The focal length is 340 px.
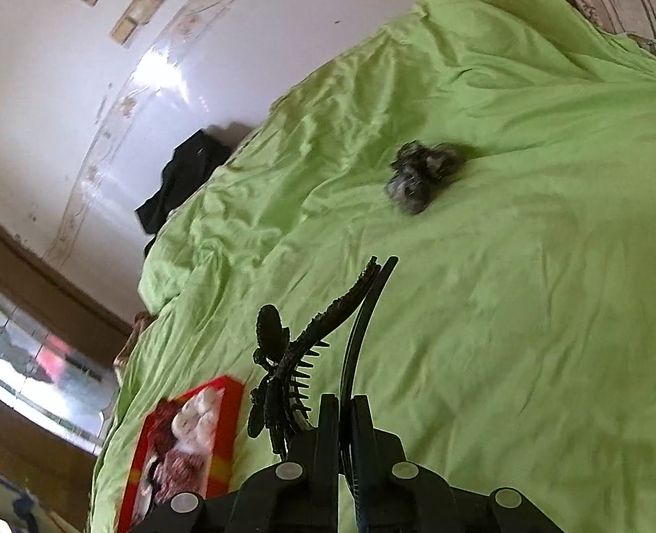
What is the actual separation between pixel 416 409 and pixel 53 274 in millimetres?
1501

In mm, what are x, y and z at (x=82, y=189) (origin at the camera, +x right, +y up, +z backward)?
(-875, 315, -945)

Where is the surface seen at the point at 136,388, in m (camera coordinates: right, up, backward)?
(-0.481, -0.285, -0.690)

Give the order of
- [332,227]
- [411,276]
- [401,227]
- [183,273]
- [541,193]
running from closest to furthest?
[541,193]
[411,276]
[401,227]
[332,227]
[183,273]

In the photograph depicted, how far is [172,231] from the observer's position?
0.73 metres

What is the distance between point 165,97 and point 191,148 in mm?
187

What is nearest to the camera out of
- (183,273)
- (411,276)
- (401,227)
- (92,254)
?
(411,276)

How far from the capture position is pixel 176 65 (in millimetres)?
700

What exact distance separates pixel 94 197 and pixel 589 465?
1.35 meters

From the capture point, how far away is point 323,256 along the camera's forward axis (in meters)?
0.47

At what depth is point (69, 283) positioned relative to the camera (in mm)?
1122

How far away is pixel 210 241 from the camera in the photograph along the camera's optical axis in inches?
26.21

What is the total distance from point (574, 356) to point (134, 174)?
3.721 feet

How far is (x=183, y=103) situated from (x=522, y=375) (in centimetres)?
94.2

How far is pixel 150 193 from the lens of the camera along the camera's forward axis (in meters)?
0.96

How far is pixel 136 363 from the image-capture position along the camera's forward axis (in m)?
0.73

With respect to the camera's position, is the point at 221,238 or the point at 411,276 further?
the point at 221,238

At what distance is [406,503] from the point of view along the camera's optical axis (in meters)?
0.06

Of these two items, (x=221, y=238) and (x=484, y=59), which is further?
(x=221, y=238)

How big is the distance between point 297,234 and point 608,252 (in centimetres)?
43.8

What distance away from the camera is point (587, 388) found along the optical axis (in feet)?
0.47

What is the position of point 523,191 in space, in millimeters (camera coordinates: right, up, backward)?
(188, 80, -282)
